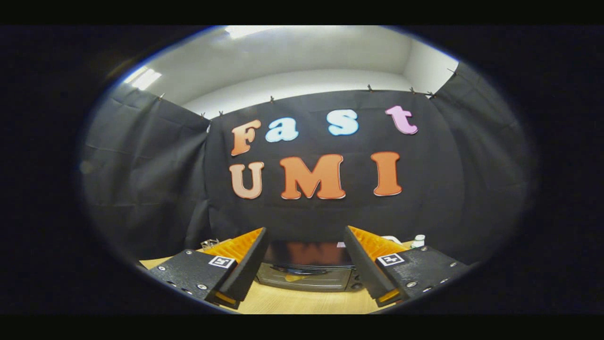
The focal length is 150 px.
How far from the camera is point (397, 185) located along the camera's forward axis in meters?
0.784

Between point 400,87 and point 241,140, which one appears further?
point 400,87

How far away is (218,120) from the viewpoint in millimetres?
1186

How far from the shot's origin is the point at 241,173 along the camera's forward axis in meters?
1.044

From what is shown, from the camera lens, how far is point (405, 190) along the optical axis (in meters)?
0.774

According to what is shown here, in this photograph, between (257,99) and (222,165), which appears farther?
(257,99)

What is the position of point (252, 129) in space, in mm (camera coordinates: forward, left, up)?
(1075, 406, 406)

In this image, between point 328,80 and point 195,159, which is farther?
point 328,80

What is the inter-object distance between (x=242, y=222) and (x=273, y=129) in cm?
79.3

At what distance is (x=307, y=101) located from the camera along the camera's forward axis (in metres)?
1.008

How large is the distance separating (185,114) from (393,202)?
1.706 metres

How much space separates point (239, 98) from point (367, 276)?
243.4 centimetres

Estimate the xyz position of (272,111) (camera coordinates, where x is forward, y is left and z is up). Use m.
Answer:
(1.066, 0.261, 0.566)

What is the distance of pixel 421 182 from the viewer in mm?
756

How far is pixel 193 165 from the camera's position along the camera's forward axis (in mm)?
1039

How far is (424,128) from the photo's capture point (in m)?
0.791

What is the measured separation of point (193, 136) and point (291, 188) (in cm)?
101.2

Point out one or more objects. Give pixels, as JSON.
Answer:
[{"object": "toaster oven", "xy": [306, 269]}, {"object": "small white bottle", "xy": [418, 241]}, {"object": "wooden worktop", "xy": [302, 302]}]
